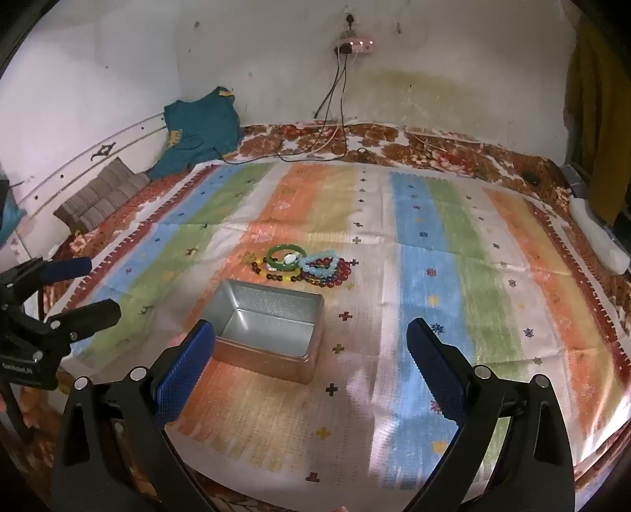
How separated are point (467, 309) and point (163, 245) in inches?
24.45

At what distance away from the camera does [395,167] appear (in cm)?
74.7

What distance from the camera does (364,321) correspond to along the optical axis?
32.9 centimetres

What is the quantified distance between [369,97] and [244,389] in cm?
111.7

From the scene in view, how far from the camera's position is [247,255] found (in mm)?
447

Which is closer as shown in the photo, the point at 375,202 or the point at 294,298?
the point at 294,298

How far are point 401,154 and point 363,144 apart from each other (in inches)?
6.12

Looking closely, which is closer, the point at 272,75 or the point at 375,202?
the point at 375,202

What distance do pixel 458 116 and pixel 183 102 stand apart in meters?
1.38

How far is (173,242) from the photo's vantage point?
19.13 inches

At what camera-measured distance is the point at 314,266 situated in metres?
0.41

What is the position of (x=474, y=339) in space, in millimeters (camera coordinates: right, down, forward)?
(237, 123, 289)

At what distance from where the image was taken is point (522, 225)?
0.51 m

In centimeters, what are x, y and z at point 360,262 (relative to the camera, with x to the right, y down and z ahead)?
(8.0, 0.8, 42.3)

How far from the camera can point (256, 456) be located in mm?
181

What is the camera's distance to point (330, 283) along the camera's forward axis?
390 mm

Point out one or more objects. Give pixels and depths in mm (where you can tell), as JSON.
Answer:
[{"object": "light blue bead bracelet", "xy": [320, 265]}, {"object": "empty open metal tin", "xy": [272, 315], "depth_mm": 338}, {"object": "striped cloth", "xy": [473, 276], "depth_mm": 382}, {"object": "green bangle", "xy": [285, 257]}]

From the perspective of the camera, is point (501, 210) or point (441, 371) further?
point (501, 210)
